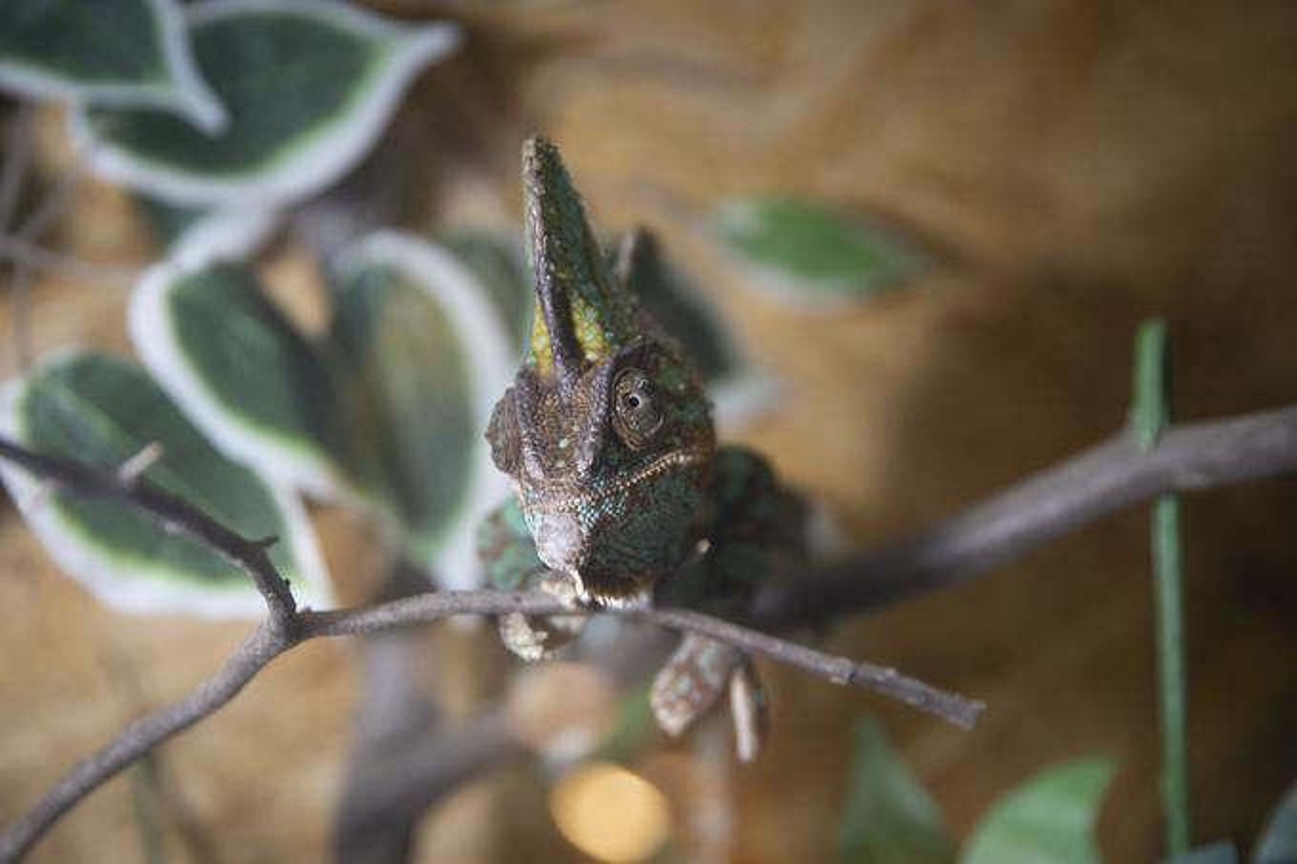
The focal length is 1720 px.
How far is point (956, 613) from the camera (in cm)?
41.9
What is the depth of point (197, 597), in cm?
28.8
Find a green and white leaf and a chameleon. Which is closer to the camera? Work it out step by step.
Green and white leaf: at (424, 388), depth ≈ 33.7 cm
Chameleon: at (626, 464), depth ≈ 21.9 cm
Compare the depths: 21.9 < 33.7
Answer: chameleon
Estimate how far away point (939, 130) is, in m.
0.43
